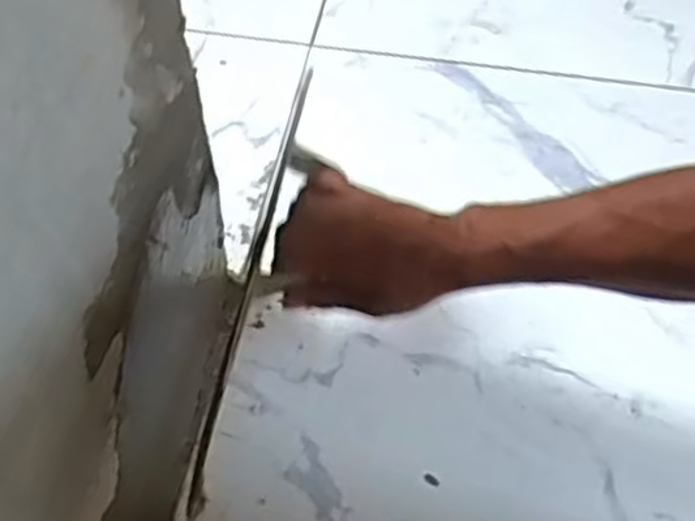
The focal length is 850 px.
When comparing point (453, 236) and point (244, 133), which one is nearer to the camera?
point (453, 236)

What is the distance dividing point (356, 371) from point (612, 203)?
0.280m

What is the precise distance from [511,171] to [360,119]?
15.4 centimetres

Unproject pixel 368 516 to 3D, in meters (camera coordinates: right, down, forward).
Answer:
(0.013, 0.181, 0.640)

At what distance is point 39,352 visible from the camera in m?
0.379

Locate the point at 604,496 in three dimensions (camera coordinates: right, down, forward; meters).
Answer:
(0.183, 0.166, 0.649)

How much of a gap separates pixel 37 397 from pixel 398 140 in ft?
1.662

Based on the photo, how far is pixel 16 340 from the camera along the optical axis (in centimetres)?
35.5

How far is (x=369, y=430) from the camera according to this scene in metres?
0.672

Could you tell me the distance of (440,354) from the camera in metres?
0.707

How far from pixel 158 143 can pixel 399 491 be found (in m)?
0.323

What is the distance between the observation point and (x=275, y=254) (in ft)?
1.812

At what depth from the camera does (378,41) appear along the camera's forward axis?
2.915 ft

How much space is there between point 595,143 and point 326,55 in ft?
0.934

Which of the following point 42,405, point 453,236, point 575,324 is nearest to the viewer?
point 42,405

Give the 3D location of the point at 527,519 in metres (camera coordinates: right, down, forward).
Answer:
(0.126, 0.181, 0.641)

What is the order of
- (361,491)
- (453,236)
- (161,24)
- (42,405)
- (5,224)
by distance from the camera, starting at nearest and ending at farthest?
(5,224) → (42,405) → (161,24) → (453,236) → (361,491)

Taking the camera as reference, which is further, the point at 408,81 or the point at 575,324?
the point at 408,81

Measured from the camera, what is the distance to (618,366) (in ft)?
2.292

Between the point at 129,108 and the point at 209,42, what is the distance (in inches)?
19.76

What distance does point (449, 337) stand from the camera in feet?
2.346

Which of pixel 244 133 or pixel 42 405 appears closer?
pixel 42 405

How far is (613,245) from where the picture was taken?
0.486m
